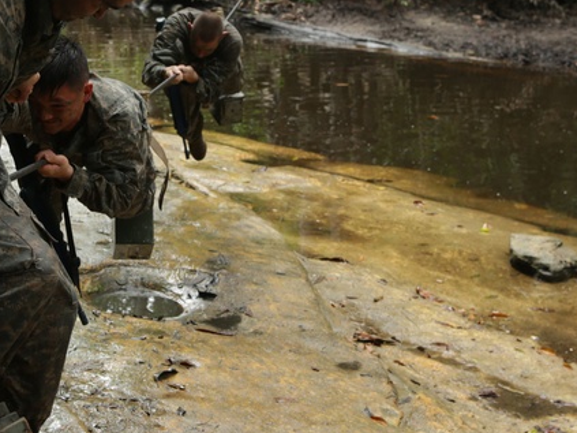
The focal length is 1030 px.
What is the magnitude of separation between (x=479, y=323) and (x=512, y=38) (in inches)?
396

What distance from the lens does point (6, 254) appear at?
2418 millimetres

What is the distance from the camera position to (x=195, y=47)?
7.14m

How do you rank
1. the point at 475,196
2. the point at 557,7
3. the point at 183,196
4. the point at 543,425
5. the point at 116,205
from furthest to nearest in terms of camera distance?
1. the point at 557,7
2. the point at 475,196
3. the point at 183,196
4. the point at 543,425
5. the point at 116,205

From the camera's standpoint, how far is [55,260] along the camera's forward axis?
2.51 m

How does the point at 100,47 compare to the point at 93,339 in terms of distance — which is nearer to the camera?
the point at 93,339

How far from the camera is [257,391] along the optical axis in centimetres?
413

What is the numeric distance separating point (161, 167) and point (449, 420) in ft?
12.3

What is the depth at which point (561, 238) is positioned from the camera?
782 centimetres

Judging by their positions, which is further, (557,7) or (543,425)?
(557,7)

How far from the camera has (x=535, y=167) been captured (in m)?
9.96

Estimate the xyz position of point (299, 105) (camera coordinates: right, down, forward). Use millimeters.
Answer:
(116, -1261, 11908)

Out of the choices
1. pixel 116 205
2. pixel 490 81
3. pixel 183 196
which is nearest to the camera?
pixel 116 205

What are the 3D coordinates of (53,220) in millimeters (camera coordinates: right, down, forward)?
(-981, 19, 4256)

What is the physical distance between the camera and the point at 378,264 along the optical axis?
6882mm

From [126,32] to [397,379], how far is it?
40.0ft

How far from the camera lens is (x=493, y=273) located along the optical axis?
702 centimetres

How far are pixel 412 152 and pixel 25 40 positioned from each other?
786cm

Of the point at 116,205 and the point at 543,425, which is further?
the point at 543,425

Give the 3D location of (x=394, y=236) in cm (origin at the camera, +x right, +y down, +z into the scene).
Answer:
(73, 14, 745)

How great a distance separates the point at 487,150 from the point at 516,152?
264mm

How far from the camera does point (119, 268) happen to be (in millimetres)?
5521

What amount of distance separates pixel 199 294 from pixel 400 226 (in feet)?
8.70
